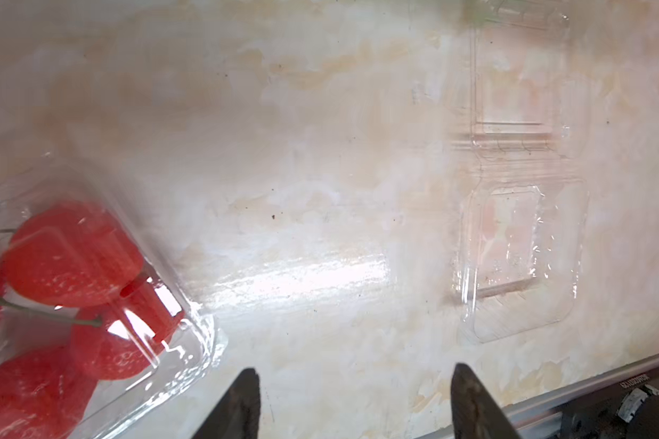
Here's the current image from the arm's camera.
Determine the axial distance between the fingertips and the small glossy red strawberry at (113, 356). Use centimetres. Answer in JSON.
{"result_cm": 3.3}
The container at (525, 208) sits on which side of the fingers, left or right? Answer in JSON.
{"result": "right"}
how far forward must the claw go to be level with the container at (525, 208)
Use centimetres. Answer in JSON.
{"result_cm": 16.9}
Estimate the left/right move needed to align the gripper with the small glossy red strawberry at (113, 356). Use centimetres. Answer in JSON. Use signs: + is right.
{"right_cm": -9.3}
